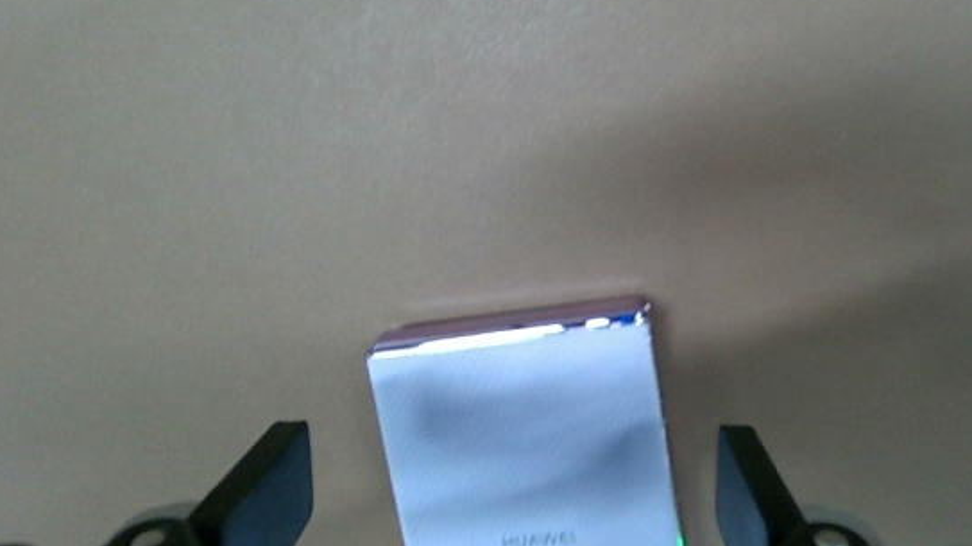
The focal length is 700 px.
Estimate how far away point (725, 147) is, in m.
0.18
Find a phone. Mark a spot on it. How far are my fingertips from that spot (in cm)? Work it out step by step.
Where the fingertips would meet: pixel (521, 443), depth ~ 16.4 cm
Phone: pixel (523, 425), depth ~ 17.9 cm
Forward = object depth - fingertip depth = 17.9 - 16.4 = 1.5 cm
Right of the fingertips ~ 0.0 cm
Down from the fingertips ~ 0.1 cm
Total distance = sqrt(forward**2 + right**2 + down**2) = sqrt(1.5**2 + 0.0**2 + 0.1**2) = 1.5 cm
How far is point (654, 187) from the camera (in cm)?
18.2
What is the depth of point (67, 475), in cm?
21.8
